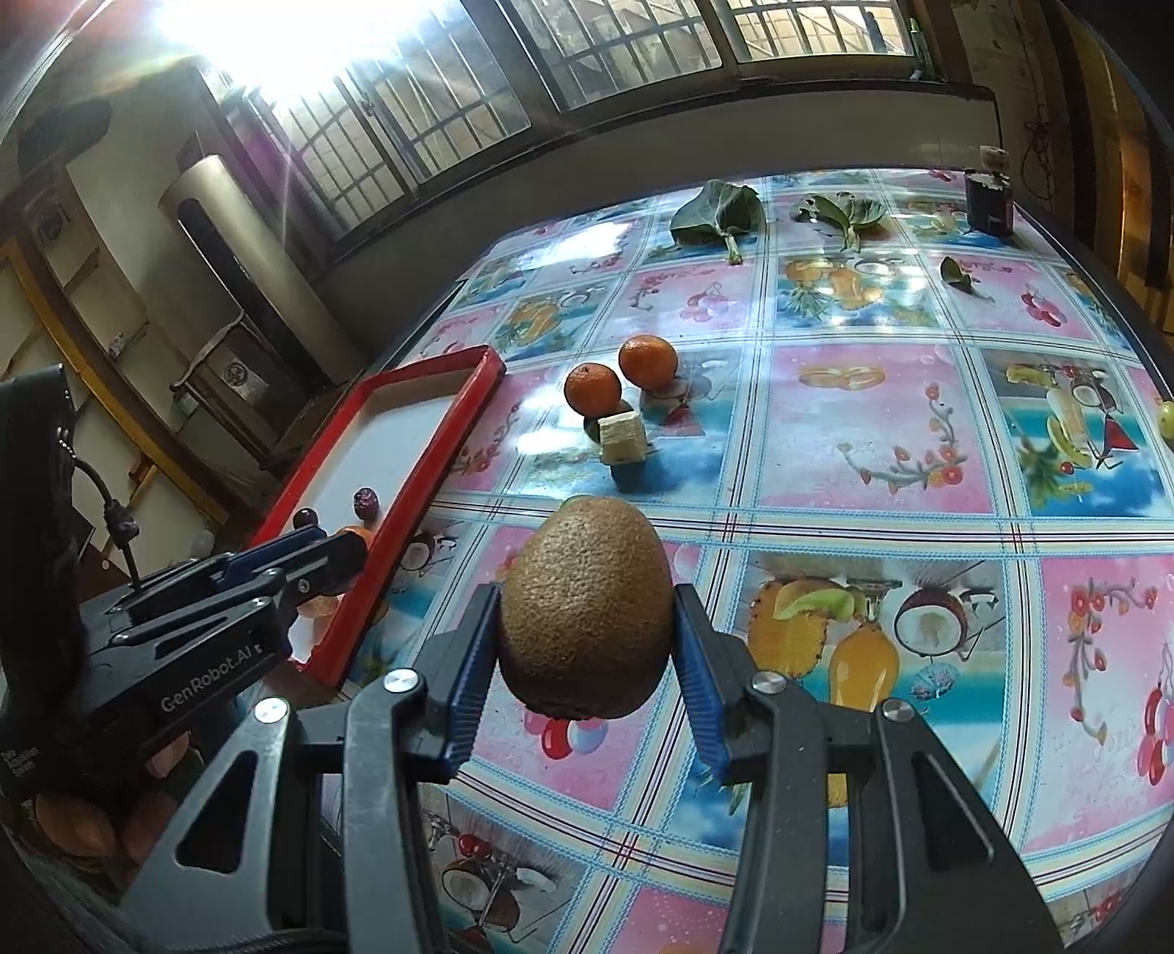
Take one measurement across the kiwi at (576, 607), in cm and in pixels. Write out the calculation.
Physical size ~ 4.1 cm
Edge pixels: (501, 605), (673, 611)
Apparent size = sqrt((673 - 501)**2 + (611 - 605)**2) = 172 px
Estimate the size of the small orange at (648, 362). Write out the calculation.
Physical size ~ 3.7 cm
Edge pixels: (618, 362), (677, 362)
Apparent size = 677 - 618 = 59 px
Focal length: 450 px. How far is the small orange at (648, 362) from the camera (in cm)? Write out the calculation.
Depth = focal length * physical size / apparent size = 450 * 3.7 / 59 = 28.2 cm
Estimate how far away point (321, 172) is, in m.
1.503
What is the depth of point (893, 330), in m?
0.233
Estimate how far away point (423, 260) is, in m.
1.540
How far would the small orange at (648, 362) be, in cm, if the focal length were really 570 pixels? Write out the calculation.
Depth = focal length * physical size / apparent size = 570 * 3.7 / 59 = 35.7 cm
